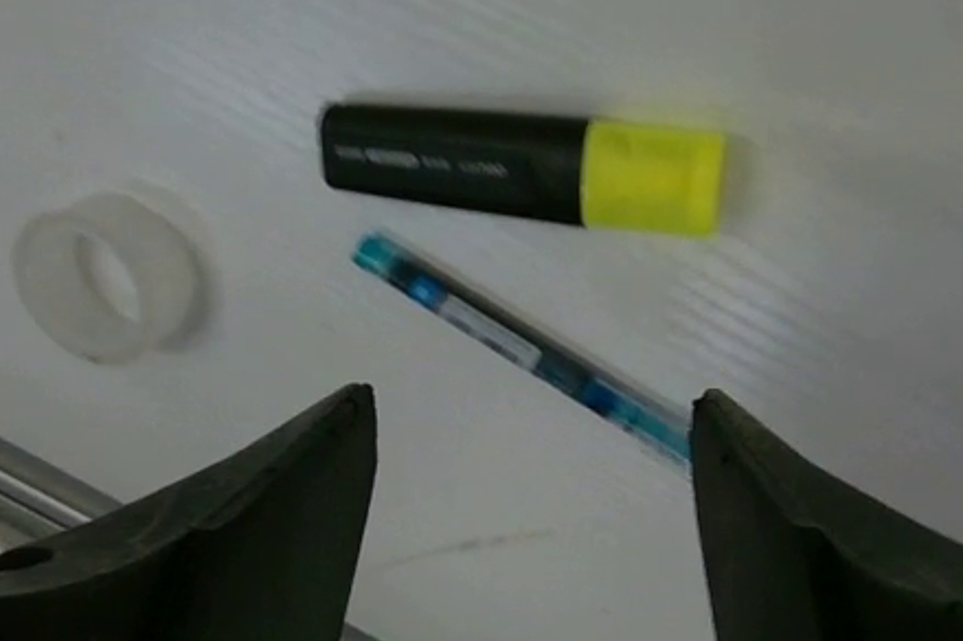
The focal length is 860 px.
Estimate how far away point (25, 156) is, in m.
0.266
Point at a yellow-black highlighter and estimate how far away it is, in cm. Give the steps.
Position in the image: (567, 170)
Edges: (320, 152), (721, 182)
Size in pixels = sqrt((721 - 320)**2 + (182 - 152)**2) = 402 px
True size ~ 10.4 cm
Depth = focal length * true size / size in pixels = 860 * 10.4 / 402 = 22.2 cm
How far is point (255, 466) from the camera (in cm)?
10.3
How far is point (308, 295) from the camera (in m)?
0.261
